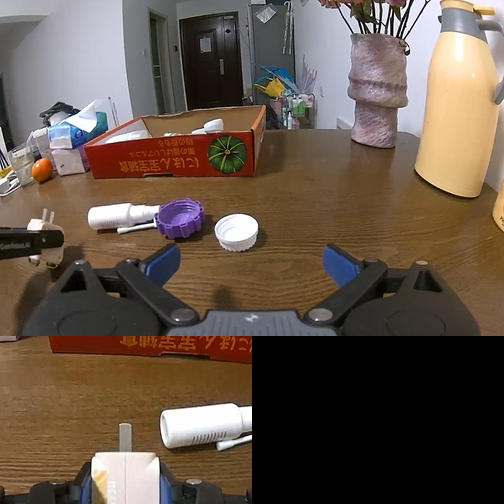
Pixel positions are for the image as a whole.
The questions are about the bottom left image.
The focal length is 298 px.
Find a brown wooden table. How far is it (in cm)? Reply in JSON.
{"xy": [8, 409], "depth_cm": 26.4}
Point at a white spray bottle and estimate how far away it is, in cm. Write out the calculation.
Location: (211, 424)
Endpoints: (216, 404), (220, 442)
Span in pixels = √((220 - 216)² + (442 - 404)²) = 38 px
Actual span ≈ 2.9 cm
Distance = focal length × actual span / span in pixels = 298 × 2.9 / 38 = 22.7 cm
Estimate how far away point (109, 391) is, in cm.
28.6
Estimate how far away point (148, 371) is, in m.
0.32
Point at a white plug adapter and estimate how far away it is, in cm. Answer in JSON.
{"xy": [126, 496], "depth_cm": 12.7}
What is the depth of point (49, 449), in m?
0.22
